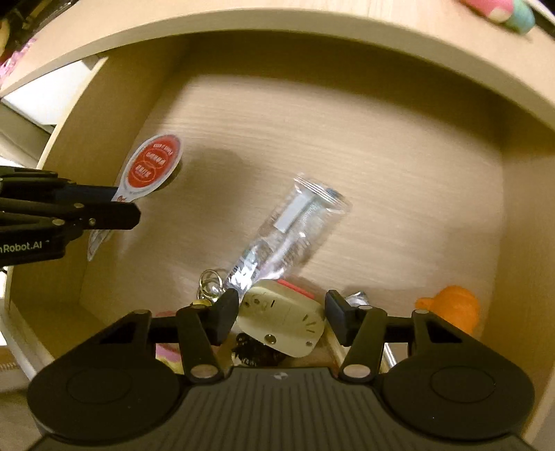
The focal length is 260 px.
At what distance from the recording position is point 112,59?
154 mm

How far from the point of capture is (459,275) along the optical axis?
0.530 ft

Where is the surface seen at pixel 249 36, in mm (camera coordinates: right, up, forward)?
(-32, 219, 228)

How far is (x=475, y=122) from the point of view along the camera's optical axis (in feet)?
0.566

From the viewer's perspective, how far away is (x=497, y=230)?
0.522ft

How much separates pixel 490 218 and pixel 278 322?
190 mm

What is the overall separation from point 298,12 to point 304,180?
0.397 ft

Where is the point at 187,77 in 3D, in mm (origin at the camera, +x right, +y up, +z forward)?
(-99, 169, 232)

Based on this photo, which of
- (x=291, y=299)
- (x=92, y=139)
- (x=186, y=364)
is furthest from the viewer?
(x=92, y=139)

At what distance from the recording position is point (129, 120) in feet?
0.687

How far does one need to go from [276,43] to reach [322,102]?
3.81 inches

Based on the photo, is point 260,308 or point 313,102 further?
point 313,102

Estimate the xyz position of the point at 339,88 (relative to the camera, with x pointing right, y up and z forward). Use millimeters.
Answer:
(54, 128, 200)

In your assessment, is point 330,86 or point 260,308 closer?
point 260,308

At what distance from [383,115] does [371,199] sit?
0.253 feet

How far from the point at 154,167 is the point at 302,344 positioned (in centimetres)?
15.6

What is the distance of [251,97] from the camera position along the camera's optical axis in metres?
0.215

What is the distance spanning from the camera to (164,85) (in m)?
0.233

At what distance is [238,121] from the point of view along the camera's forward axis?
0.699ft

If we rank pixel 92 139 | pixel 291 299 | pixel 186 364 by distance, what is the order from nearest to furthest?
pixel 186 364, pixel 291 299, pixel 92 139

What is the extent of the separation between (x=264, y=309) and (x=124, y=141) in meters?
0.216

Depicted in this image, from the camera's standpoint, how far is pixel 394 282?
17.0cm

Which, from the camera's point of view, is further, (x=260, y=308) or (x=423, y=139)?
(x=423, y=139)
